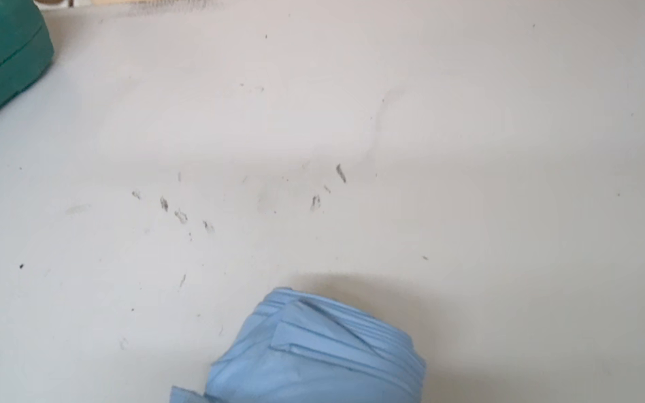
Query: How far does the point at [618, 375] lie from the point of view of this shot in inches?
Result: 7.5
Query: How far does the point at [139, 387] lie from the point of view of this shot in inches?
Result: 7.1
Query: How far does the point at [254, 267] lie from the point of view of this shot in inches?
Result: 8.7
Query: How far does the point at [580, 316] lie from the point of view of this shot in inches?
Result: 8.2
